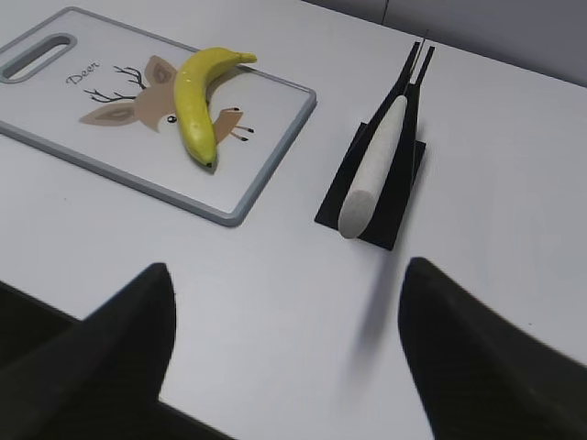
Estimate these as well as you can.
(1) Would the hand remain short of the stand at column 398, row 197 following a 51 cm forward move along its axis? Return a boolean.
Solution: False
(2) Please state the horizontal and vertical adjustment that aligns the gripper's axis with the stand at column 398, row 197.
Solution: 11.3 cm to the right; 10.8 cm down
